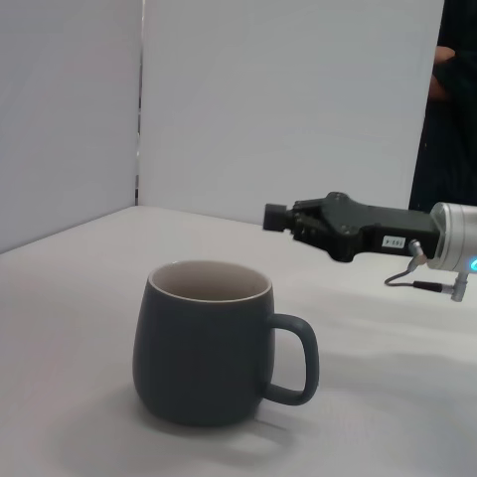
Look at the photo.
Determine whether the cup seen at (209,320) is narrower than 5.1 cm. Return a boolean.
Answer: False
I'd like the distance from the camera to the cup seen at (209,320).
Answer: Roughly 36.6 cm
